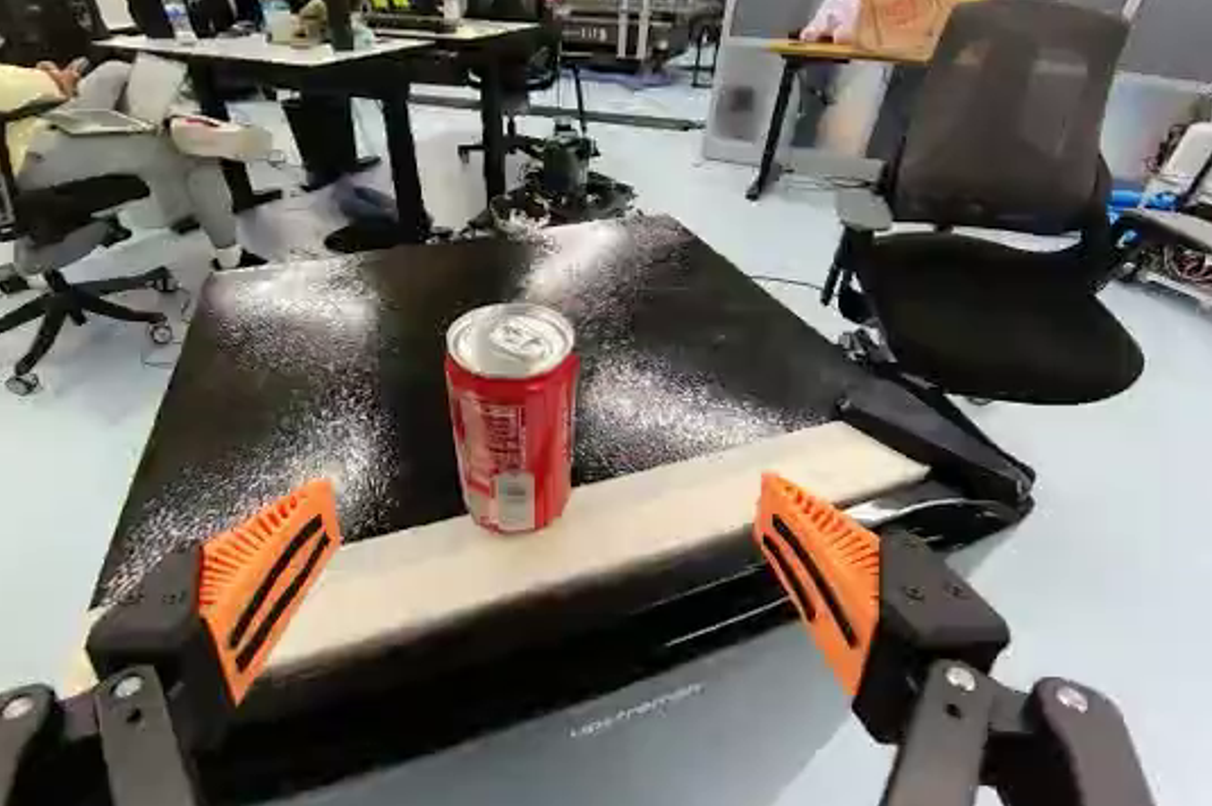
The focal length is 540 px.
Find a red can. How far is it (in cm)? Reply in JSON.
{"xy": [515, 431], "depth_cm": 22.3}
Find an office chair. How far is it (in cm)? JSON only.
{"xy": [1016, 170], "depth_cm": 115.4}
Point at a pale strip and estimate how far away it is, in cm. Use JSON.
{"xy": [653, 521], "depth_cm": 27.4}
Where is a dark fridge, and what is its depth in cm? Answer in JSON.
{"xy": [291, 388], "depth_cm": 35.3}
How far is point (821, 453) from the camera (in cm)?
31.4
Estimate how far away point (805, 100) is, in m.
2.965
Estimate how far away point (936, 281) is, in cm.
118.1
